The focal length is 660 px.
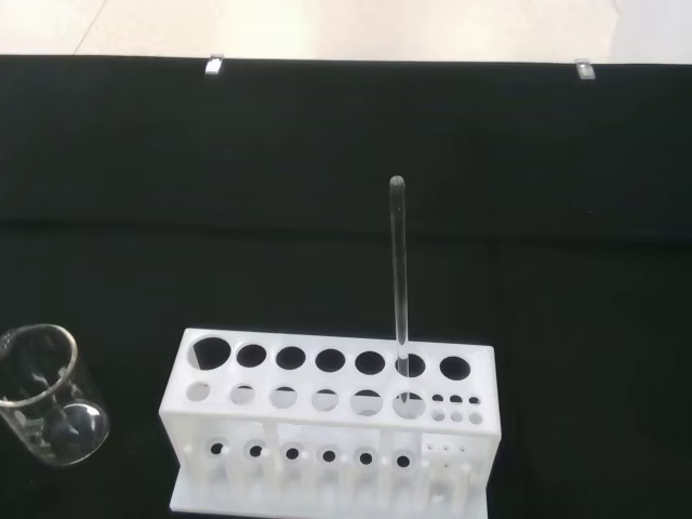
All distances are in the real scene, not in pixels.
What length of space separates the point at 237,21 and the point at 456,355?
2232mm

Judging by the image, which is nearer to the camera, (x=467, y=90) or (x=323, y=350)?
(x=323, y=350)

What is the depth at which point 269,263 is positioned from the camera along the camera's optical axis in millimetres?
654

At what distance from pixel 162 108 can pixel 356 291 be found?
0.389 metres

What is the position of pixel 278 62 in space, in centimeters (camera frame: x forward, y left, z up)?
(91.2, 9.7, 27.3)

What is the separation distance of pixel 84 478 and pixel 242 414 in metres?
0.157

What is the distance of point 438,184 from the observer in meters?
0.733

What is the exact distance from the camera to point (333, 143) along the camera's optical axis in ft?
2.582

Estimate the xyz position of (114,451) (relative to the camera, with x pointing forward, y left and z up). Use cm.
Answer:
(51.9, 18.3, -14.9)

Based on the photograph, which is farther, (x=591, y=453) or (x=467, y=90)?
(x=467, y=90)

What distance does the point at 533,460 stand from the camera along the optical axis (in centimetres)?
51.0

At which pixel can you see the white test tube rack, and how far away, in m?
(335,427), 0.441 m

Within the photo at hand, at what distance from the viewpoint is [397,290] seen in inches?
16.47

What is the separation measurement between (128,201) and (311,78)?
30.9cm

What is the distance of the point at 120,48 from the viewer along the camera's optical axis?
2.320 m

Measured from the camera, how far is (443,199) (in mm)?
716

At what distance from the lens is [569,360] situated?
57.2 cm

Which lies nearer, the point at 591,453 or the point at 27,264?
the point at 591,453
